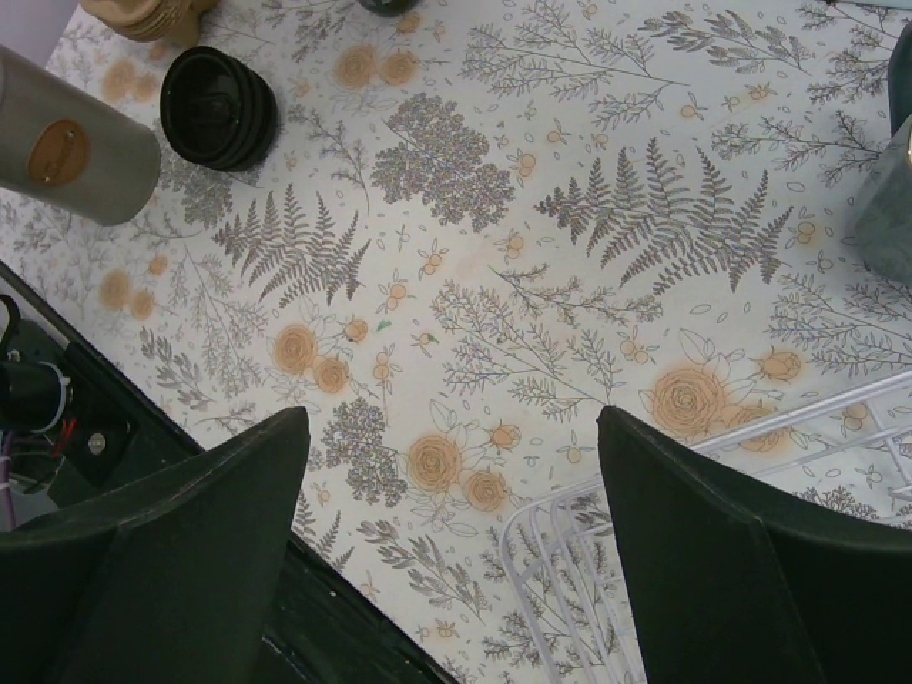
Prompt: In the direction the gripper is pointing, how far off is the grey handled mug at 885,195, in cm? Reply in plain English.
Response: The forward distance from the fingertips along the gripper's pointing direction to the grey handled mug at 885,195 is 14 cm.

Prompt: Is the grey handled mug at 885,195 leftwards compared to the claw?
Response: No

